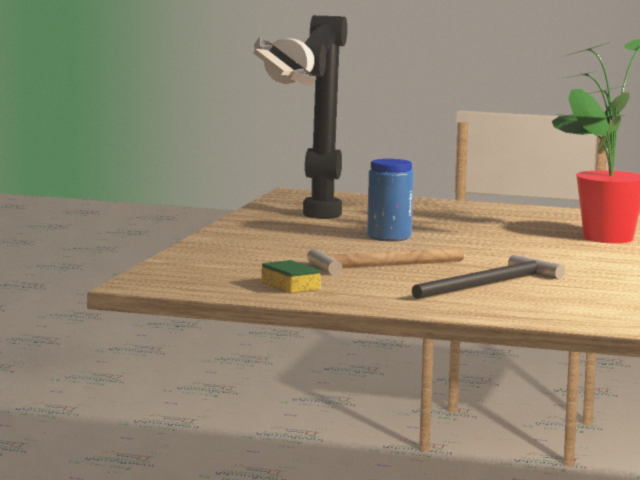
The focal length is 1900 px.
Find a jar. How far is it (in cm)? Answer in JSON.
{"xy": [390, 200], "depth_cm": 366.2}
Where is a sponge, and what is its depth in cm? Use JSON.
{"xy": [291, 276], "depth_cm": 321.8}
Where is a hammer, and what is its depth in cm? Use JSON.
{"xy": [490, 276], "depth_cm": 331.3}
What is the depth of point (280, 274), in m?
3.244
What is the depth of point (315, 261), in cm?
342.4
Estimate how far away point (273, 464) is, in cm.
483.4
